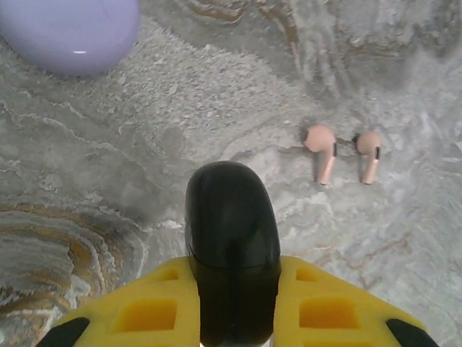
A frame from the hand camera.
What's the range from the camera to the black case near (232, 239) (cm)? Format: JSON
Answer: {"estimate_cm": 7.5}
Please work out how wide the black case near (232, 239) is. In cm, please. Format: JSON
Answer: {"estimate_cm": 2.0}
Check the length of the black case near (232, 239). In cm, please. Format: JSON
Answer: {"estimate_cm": 4.4}
